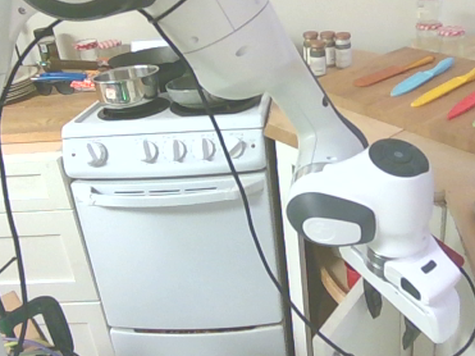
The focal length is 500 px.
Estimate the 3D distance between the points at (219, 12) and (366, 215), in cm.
28.3
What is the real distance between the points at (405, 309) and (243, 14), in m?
0.454
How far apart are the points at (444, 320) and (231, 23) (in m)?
0.443
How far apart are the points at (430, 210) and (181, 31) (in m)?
0.351
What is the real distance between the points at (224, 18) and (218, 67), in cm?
4.8
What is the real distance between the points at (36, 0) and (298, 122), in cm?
36.9
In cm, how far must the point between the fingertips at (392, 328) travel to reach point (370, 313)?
3.9
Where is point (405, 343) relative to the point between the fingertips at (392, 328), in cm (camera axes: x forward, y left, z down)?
-4.1, -1.0, 0.5
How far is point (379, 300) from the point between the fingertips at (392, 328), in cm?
4.5
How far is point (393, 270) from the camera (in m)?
0.619
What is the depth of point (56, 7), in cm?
36.8
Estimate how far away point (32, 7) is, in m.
0.370
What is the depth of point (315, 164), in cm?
61.9
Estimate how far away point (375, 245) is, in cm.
62.0
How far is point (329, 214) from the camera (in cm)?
57.3
